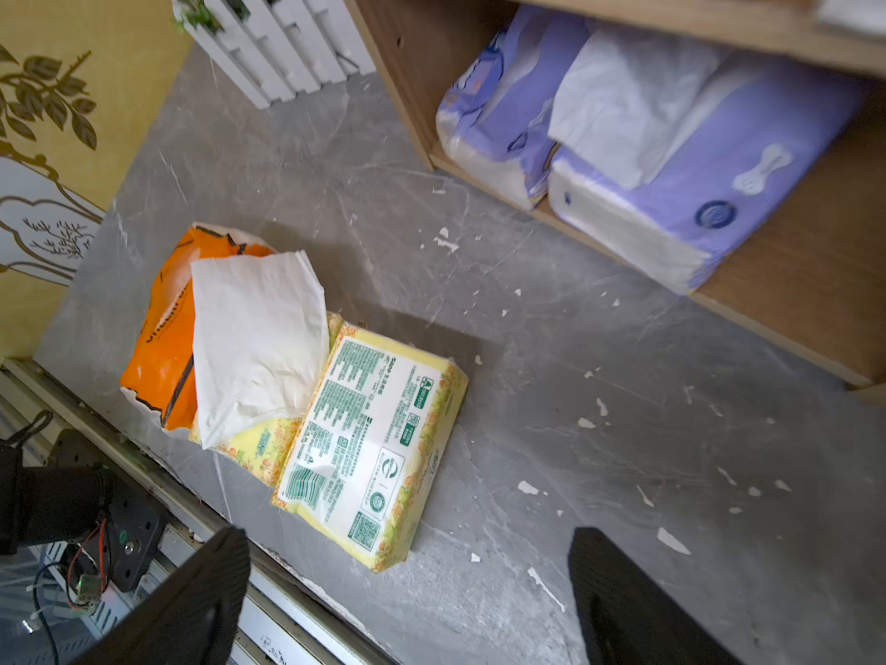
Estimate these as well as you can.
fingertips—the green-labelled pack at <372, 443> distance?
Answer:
140 millimeters from the fingertips.
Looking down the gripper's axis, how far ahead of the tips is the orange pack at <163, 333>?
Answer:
200 millimeters more.
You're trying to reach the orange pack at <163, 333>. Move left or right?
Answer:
That's left.
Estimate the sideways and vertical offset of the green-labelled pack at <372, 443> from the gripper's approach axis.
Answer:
Go 20 millimeters left and 74 millimeters down.
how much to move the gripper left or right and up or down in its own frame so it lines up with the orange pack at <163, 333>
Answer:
It's 191 millimeters left and 44 millimeters down in the gripper's frame.
